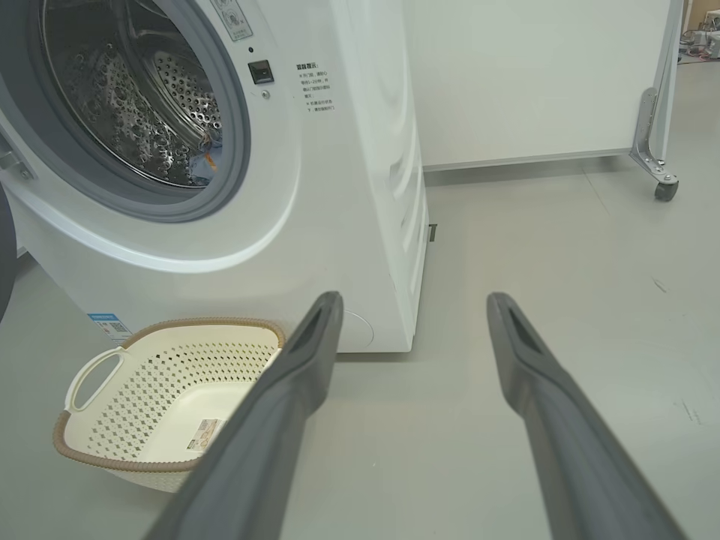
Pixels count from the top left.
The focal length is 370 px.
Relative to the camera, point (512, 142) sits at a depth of 1.00 m.
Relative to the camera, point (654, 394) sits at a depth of 0.48 m.
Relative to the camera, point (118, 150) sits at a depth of 0.67 m.
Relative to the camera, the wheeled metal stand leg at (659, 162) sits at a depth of 0.89 m.
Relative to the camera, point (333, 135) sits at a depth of 0.41 m.
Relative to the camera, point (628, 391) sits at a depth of 0.50 m.
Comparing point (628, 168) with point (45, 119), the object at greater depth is point (628, 168).
